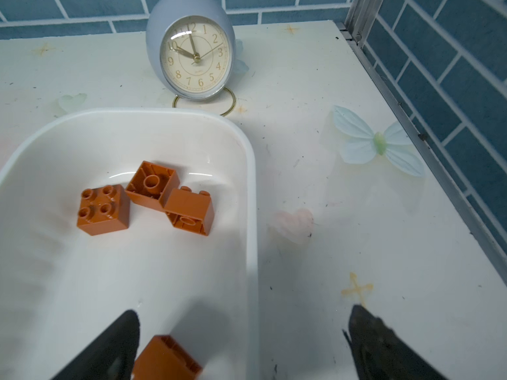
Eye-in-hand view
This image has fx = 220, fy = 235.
end effector centering move for the small brown lego @ 189,211: 35 mm to the left, then 0 mm up
L/R offset from the jaws to the white tray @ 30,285: 146 mm to the left
the white tray z distance from camera: 156 mm
end effector advance needed to reach the small brown lego @ 189,211: 80 mm
